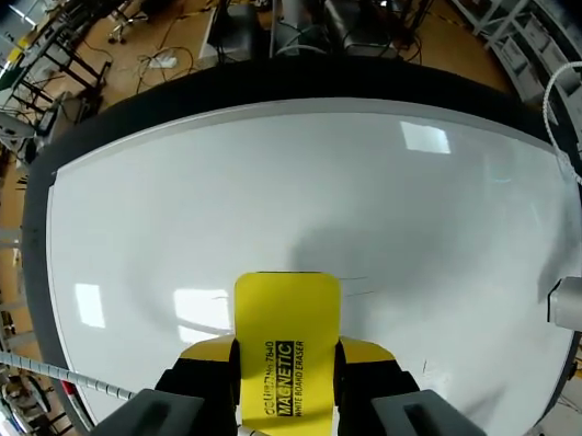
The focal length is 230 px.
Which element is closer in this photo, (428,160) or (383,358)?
(383,358)

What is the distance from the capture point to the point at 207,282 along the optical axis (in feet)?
0.552

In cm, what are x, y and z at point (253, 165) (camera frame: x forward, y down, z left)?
(17.8, -4.1, 2.9)

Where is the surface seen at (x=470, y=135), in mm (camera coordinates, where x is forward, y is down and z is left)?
(174, -91, -184)

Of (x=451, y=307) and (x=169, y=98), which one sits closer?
(x=451, y=307)

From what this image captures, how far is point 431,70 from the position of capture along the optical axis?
19.0cm

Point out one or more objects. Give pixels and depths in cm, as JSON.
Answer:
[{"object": "eraser", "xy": [286, 327], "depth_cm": 8.9}]

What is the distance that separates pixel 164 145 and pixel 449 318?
30.3 cm

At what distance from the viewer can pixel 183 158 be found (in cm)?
18.3

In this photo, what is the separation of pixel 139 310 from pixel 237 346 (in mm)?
144

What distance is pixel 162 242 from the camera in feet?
0.571

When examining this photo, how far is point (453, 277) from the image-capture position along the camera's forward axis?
15.9 centimetres

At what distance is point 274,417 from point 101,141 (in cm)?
31.1

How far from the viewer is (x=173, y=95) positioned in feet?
0.650

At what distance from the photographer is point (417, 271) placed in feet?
0.530

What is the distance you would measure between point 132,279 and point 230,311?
0.102 meters

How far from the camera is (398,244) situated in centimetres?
16.5

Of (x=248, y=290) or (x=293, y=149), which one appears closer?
(x=248, y=290)
